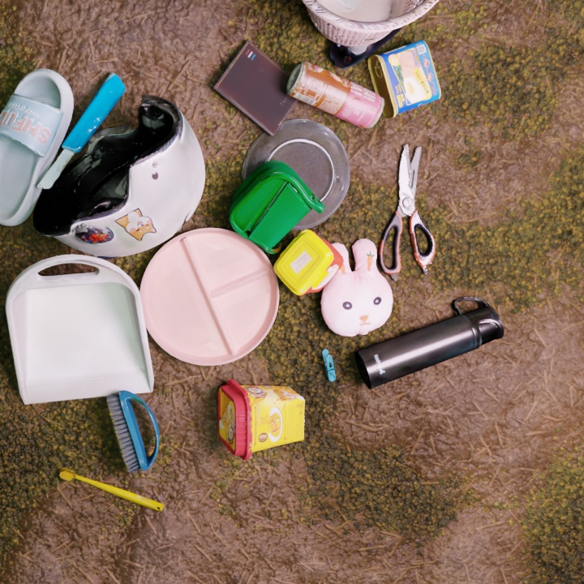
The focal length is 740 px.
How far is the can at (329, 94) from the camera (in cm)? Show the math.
Edge pixels: (290, 74), (381, 115)
True span across the view ~ 15.7 cm
Span in the image = sqrt((381 - 290)**2 + (115 - 74)**2) = 100 px
Depth = focal length * true span / span in the image = 740 * 15.7 / 100 = 116.2 cm
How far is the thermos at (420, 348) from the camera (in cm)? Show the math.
Edge pixels: (359, 371), (496, 311)
True span across the view ~ 25.4 cm
Span in the image = sqrt((496 - 359)**2 + (371 - 311)**2) = 150 px
Depth = focal length * true span / span in the image = 740 * 25.4 / 150 = 125.3 cm
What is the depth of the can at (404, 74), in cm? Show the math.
Edge pixels: (394, 48), (413, 109)
True span across the view ~ 10.0 cm
Span in the image = sqrt((413 - 394)**2 + (109 - 48)**2) = 64 px
Depth = focal length * true span / span in the image = 740 * 10.0 / 64 = 115.6 cm
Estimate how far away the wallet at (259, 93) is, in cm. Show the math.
Edge pixels: (229, 63), (289, 111)
True span across the view ~ 12.1 cm
Span in the image = sqrt((289 - 229)**2 + (111 - 63)**2) = 77 px
Depth = focal length * true span / span in the image = 740 * 12.1 / 77 = 116.3 cm
